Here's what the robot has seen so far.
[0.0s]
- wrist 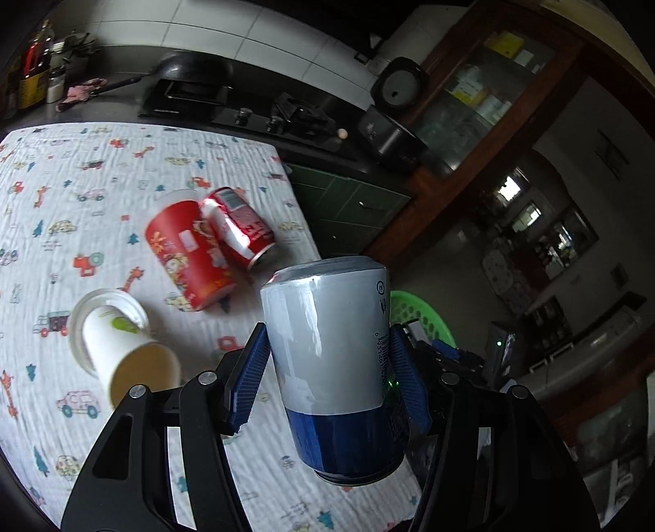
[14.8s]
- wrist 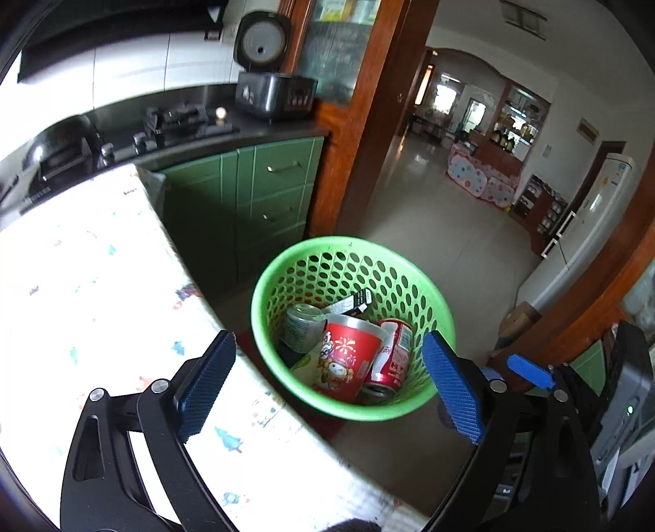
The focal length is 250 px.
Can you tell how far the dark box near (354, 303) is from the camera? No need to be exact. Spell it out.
Forty-two centimetres

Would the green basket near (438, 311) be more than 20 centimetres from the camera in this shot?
Yes

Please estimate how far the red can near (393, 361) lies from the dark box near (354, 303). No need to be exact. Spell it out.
Thirteen centimetres

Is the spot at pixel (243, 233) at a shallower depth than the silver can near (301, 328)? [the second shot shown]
No

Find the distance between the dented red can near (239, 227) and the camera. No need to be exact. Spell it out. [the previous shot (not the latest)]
Twenty-nine centimetres

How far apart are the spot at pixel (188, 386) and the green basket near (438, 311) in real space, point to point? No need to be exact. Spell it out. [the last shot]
Thirty-four centimetres

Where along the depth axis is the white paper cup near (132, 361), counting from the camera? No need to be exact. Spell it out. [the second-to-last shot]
Twelve centimetres

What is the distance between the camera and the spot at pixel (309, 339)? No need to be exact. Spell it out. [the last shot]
Thirty-seven centimetres

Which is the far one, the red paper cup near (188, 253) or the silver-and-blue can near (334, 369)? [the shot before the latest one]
The red paper cup

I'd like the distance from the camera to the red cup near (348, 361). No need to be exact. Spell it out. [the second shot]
Twenty-nine centimetres

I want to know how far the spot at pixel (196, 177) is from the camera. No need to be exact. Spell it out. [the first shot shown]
Thirty-eight centimetres

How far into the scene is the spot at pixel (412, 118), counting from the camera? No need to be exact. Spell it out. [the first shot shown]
One hundred ten centimetres

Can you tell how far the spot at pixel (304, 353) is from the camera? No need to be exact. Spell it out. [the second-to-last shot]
Nine centimetres

